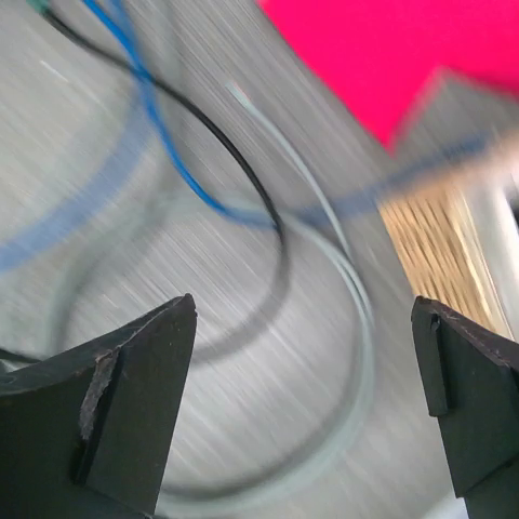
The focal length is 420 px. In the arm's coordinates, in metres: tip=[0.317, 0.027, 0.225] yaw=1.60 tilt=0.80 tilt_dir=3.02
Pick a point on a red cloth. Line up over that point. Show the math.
Red cloth: at (380, 51)
Where the gripper would land: (270, 258)
Gap right in the image ≈ 0.089 m
Gap up in the image ≈ 0.170 m
Image right, in the arm's axes = (cos(yaw), sin(yaw)) = (cos(1.60), sin(1.60)) = (-0.029, 1.000)
Image up, in the arm's axes = (-sin(yaw), cos(yaw)) = (-1.000, -0.029)
Move = gap right × image right + gap up × image up = 0.089 × (-0.029, 1.000) + 0.170 × (-1.000, -0.029) = (-0.173, 0.084) m
Target = tip + move = (0.317, 0.027) + (-0.173, 0.084) = (0.144, 0.111) m
Distance to move = √((-0.173)² + 0.084²) = 0.192 m
Lined up before moving (within 0.02 m)? 0.192 ≥ 0.02, so no
